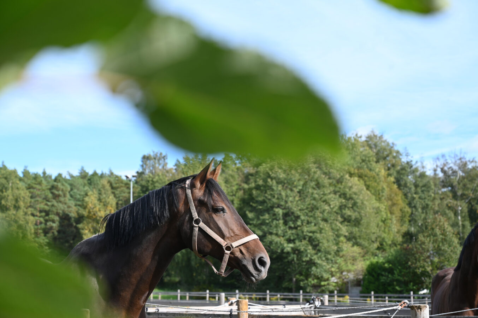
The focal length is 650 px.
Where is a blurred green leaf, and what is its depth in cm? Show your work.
Pixel: (218, 93)
Edges: (109, 48), (337, 142)
Apparent size = sqrt((337 - 109)^2 + (142 - 48)^2) = 247 px
Actual size ≈ 7.5 cm
Distance from the camera = focal length * actual size / apparent size = 650 * 7.5 / 247 = 19.7 cm
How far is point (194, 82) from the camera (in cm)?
19.7
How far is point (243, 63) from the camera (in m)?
0.196
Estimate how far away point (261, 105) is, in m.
0.198
